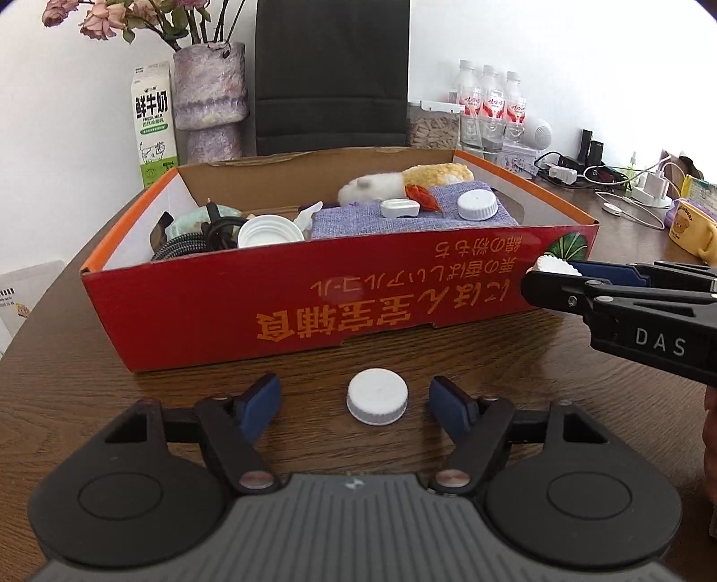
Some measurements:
I want to know how far the spot at (x=530, y=140) is from the camera. Answer in cm. Round it. Answer in a sentence. The camera is separated from the spot at (x=530, y=140) by 62cm.
Which is at less depth: the spot at (x=411, y=215) or the spot at (x=337, y=304)? Answer in a sentence. In the depth comparison of the spot at (x=411, y=215) and the spot at (x=337, y=304), the closer one is the spot at (x=337, y=304).
Length of the straight line joining the spot at (x=559, y=152) and the spot at (x=452, y=279)? Answer in cm. Round it. Answer in a sentence. The estimated distance from the spot at (x=452, y=279) to the spot at (x=559, y=152) is 81cm.
What distance is the spot at (x=559, y=152) from the camera at? Answer in cm. Round it. Answer in a sentence. The z-distance from the camera to the spot at (x=559, y=152) is 70cm.
From this vantage point, how far off is the spot at (x=315, y=92)? Answer in cm. Round it. Answer in a sentence. Along the camera's viewing axis, the spot at (x=315, y=92) is 47cm out.
what is distance of the spot at (x=452, y=279) to the camera
Answer in cm. Round it. Answer in a sentence. The spot at (x=452, y=279) is at a depth of 18cm.
